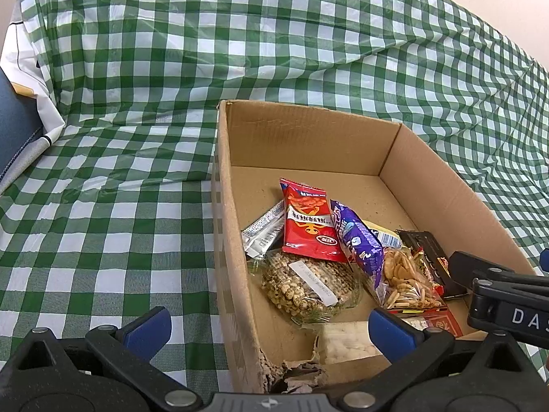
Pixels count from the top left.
If the cardboard box at pixel column 373, row 165 slid sideways at a constant speed, which way, left or right, would get it out of the photo later?
left
To bring the checked cloth at pixel column 101, row 234 to the middle of the view, should the image content be dragged left or right?
right
